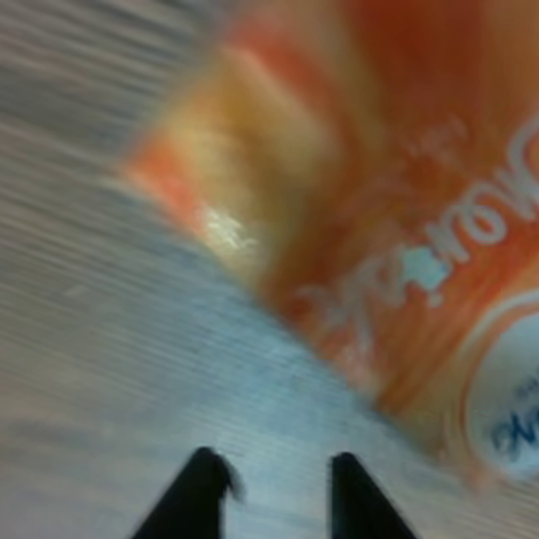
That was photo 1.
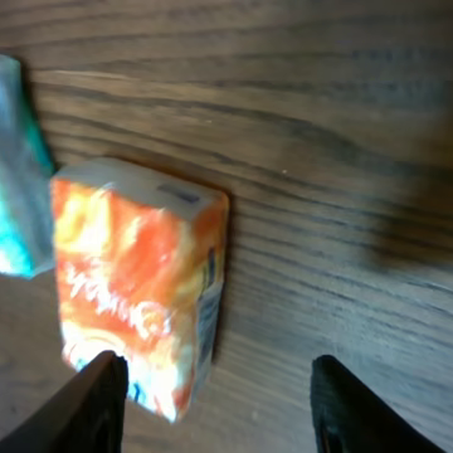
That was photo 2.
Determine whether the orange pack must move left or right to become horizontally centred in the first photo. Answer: Left
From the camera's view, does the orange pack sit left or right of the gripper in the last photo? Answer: Left
